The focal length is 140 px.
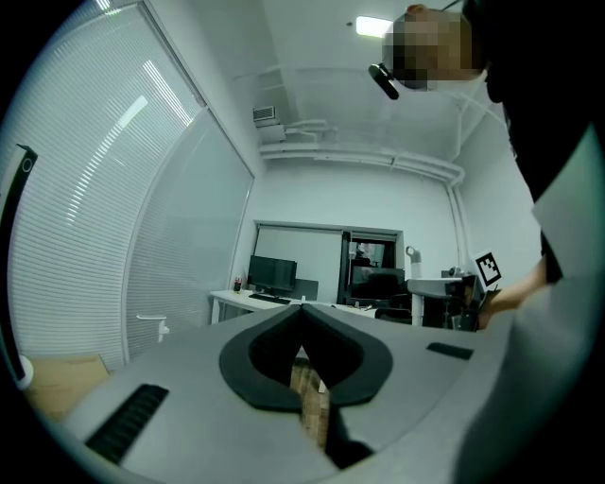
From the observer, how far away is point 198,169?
1013mm

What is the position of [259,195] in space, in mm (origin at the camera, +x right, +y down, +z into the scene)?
(-651, -693, 2134)

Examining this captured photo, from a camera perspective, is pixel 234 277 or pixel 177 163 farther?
pixel 234 277

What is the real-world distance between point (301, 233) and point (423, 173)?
2.22 metres

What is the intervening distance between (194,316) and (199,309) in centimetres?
8.8

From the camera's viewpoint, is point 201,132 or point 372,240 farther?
point 372,240

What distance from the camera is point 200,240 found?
45.31 inches

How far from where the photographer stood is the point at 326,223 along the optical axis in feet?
6.19

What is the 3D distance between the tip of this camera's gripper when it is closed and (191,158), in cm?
140.4

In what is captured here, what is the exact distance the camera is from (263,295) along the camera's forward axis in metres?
1.54

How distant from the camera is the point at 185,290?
0.99 m

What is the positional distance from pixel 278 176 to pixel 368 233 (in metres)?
1.67

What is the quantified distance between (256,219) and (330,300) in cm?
152.7

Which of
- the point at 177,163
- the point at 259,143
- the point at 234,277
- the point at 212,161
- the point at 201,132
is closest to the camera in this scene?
the point at 177,163

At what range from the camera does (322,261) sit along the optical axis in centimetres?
190.1

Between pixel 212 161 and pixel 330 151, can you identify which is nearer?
pixel 212 161

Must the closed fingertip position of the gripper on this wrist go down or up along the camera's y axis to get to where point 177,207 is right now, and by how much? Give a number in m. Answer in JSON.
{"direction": "up", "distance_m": 0.296}

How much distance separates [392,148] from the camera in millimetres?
1609

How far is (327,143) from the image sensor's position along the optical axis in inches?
68.10

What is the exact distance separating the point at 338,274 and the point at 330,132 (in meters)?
2.03

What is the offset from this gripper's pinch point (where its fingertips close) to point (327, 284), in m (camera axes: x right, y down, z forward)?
(0.343, 0.540, 1.706)

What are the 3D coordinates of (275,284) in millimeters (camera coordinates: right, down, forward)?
(-296, 523, 1603)

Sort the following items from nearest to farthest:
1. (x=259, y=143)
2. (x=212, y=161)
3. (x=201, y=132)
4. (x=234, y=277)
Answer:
1. (x=201, y=132)
2. (x=212, y=161)
3. (x=234, y=277)
4. (x=259, y=143)

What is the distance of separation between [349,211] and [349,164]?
0.86m

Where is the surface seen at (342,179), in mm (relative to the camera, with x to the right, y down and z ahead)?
(640, -925, 2044)

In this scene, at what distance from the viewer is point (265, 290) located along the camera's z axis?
5.526ft

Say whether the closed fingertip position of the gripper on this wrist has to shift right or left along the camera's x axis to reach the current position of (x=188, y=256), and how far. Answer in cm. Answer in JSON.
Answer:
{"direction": "left", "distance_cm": 96.1}
